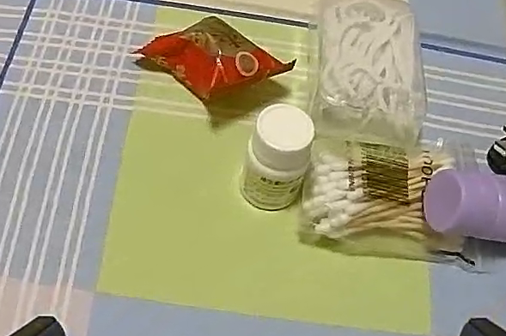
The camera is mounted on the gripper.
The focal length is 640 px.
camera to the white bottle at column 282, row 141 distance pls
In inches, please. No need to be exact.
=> 10in from the camera.
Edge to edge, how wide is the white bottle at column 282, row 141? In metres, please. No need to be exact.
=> Just about 0.03m.
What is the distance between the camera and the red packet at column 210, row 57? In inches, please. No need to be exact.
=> 12in.
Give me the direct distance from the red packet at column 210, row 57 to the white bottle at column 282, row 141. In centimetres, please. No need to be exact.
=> Around 7cm, point to point.
